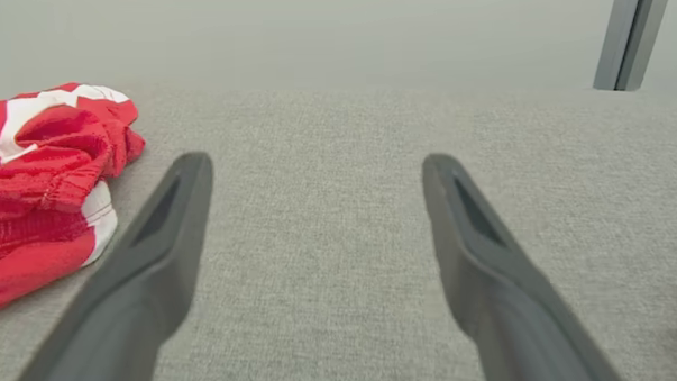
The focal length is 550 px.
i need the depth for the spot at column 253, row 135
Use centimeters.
38.7 cm.

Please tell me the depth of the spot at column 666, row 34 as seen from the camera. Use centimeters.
70.3 cm.

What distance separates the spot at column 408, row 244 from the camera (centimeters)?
28.5 cm.

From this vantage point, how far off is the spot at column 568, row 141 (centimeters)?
37.0 cm.

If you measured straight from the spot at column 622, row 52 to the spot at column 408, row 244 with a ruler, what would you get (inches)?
23.7 in.

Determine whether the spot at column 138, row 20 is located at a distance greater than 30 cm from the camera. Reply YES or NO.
YES.

